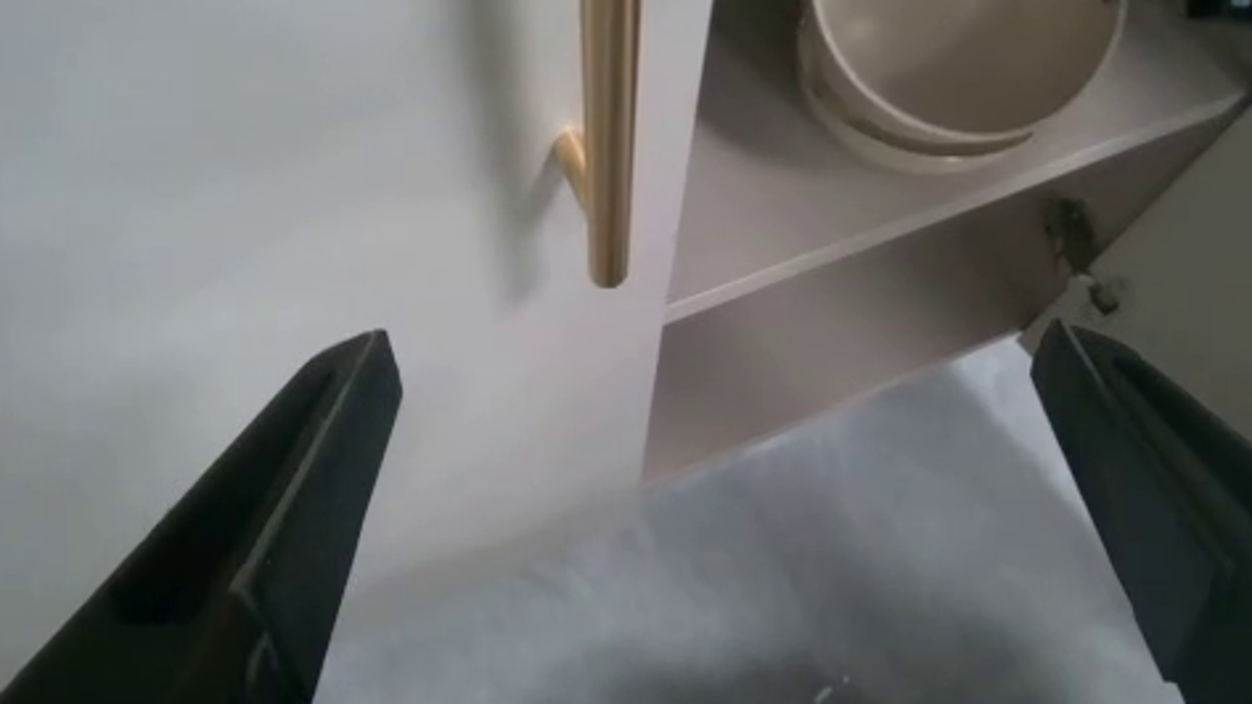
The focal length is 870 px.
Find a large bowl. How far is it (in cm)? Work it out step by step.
Pixel: (962, 27)
Edge pixels: (803, 33), (1118, 33)
Span in the image = 1118 - 803 = 315 px
True span: about 14.6 cm
Distance from the camera = focal length * true span / span in the image = 870 * 14.6 / 315 = 40.3 cm
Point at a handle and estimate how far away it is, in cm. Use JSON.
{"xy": [596, 146], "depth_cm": 19.7}
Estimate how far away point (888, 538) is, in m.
0.79
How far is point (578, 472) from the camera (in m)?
0.51
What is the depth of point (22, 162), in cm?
15.6
